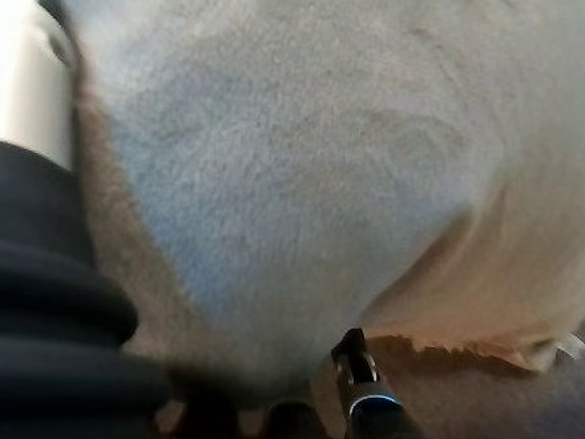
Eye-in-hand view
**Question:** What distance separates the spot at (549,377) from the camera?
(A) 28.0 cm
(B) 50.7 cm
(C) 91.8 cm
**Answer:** (A) 28.0 cm

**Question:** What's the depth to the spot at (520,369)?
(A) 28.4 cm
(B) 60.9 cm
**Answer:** (A) 28.4 cm

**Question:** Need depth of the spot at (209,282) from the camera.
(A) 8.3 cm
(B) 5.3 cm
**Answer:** (A) 8.3 cm

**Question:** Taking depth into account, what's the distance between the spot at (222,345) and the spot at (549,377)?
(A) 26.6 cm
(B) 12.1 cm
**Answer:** (A) 26.6 cm

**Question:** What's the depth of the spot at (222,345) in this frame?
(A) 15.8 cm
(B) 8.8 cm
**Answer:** (B) 8.8 cm

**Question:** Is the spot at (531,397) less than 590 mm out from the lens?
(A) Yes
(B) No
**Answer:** (A) Yes

